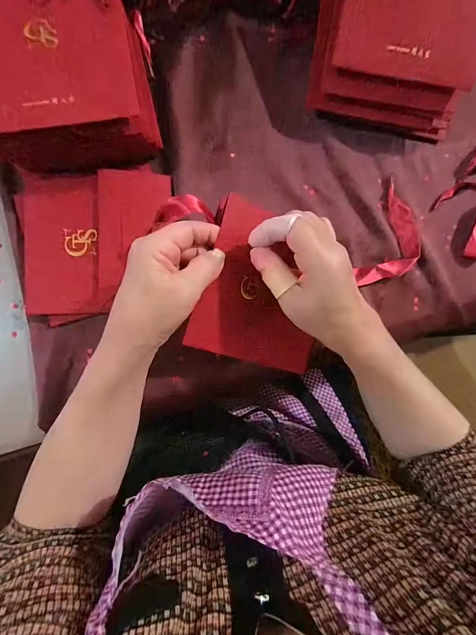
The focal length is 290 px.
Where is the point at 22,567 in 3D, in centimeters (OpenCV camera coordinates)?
(-16.8, 19.5, 22.8)

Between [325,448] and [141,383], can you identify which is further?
[325,448]

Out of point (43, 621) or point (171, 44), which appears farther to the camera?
point (171, 44)

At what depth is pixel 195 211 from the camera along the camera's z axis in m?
0.238

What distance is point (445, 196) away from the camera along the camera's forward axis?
0.339 meters

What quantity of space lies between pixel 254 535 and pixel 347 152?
383 mm

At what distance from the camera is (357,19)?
271mm

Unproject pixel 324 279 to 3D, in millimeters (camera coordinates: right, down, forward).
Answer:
(65, -28, 218)

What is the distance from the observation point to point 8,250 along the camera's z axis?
0.299 metres

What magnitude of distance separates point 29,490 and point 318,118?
46.6 centimetres

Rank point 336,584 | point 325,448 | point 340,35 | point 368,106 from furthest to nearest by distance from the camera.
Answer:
point 325,448 > point 368,106 > point 340,35 > point 336,584

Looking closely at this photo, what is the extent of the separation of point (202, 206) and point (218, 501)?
0.244 meters

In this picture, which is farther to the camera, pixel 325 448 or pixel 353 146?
pixel 325 448

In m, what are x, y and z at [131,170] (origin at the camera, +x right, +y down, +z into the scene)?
(-0.107, -0.148, 0.296)

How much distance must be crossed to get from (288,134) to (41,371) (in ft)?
1.193

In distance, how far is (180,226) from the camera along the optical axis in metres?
0.225

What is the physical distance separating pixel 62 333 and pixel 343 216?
1.063 ft

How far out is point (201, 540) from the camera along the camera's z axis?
232 mm

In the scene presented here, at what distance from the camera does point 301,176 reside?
0.330 m

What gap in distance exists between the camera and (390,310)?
0.335 metres

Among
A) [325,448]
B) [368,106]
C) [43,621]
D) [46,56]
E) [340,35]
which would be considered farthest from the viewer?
[325,448]

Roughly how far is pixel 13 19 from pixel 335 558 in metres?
0.494

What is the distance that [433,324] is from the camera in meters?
0.342
